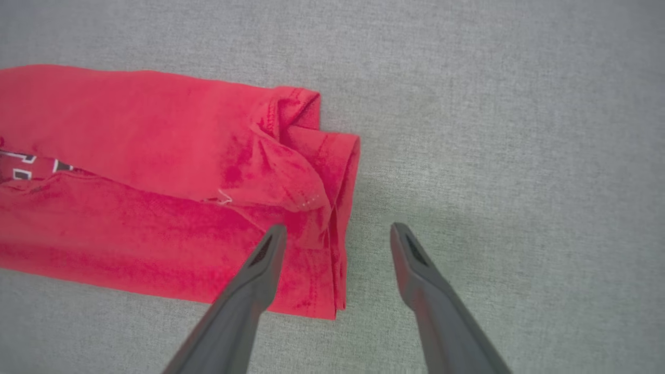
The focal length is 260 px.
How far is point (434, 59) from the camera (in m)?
0.182
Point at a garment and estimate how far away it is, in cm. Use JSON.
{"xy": [206, 162], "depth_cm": 15.0}
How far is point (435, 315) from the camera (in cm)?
6.9
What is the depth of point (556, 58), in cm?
18.0
